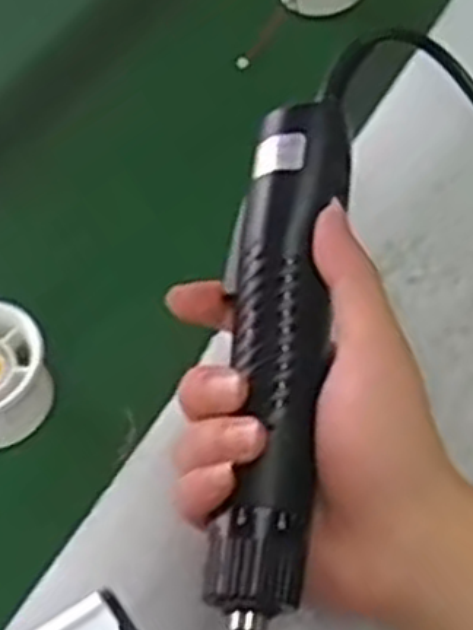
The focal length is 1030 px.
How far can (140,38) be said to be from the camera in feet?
2.235

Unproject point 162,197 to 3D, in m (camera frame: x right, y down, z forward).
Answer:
(-0.047, -0.076, 0.675)

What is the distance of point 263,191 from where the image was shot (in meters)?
0.400

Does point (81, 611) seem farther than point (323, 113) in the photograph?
No

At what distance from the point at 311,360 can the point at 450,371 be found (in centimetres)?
9.5

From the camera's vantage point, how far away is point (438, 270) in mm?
465

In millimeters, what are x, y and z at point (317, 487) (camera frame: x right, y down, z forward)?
(28, 60, 351)

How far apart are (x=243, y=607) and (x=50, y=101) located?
422 mm

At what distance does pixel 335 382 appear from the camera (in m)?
0.359

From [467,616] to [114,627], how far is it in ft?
0.473

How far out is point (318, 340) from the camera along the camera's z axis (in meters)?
0.367

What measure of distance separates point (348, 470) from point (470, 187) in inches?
7.91

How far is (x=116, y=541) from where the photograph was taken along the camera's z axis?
1.324ft

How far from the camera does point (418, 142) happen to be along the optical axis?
0.517 meters

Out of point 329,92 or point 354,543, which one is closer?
point 354,543

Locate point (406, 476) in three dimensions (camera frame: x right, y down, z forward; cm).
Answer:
(5.7, 5.4, 34.0)

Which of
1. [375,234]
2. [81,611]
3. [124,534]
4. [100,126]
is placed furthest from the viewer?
[100,126]

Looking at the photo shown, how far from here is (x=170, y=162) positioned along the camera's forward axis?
0.672m

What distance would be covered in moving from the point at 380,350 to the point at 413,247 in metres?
0.131

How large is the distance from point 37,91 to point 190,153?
0.340 feet

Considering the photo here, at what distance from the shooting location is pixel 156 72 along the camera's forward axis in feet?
2.224

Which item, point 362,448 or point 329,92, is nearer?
point 362,448

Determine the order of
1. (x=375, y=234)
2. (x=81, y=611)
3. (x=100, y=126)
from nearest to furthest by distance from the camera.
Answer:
(x=81, y=611), (x=375, y=234), (x=100, y=126)
